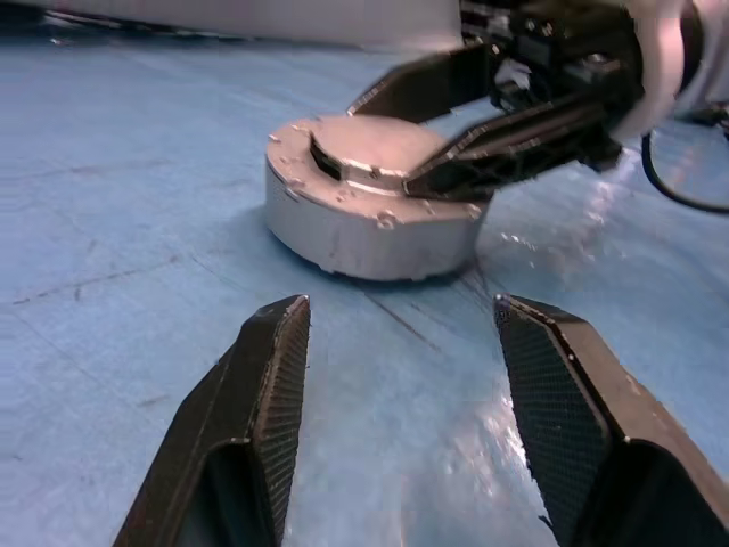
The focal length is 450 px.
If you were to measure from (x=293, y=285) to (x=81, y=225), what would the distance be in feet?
0.282

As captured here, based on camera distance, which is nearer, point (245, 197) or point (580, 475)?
point (580, 475)

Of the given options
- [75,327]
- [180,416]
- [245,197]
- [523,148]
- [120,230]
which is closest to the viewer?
[180,416]

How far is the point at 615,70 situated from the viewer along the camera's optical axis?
0.158 m

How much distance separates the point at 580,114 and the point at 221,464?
0.516ft

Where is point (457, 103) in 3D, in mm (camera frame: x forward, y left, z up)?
(208, -43, 80)

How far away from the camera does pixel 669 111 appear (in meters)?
0.181

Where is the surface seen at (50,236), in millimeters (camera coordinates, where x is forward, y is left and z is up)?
(159, 113, 14)

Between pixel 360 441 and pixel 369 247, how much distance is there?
0.067 meters

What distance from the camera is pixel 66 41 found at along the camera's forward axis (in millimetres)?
424

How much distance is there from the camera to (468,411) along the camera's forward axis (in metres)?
0.127

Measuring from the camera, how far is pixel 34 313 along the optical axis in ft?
0.413

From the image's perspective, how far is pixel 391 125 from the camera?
0.624 feet

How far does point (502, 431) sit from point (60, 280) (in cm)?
14.1

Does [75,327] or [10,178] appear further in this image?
[10,178]

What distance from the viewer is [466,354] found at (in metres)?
0.147

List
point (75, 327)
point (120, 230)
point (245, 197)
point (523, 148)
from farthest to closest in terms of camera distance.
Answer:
point (245, 197)
point (120, 230)
point (523, 148)
point (75, 327)

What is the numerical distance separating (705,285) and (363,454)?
0.219m

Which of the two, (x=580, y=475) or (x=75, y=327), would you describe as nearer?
(x=580, y=475)

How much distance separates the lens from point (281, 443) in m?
0.076

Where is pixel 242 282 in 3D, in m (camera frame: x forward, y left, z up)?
(0.159, 0.044, -0.002)

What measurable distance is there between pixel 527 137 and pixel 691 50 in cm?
9.3

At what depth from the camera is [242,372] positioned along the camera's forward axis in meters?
0.072
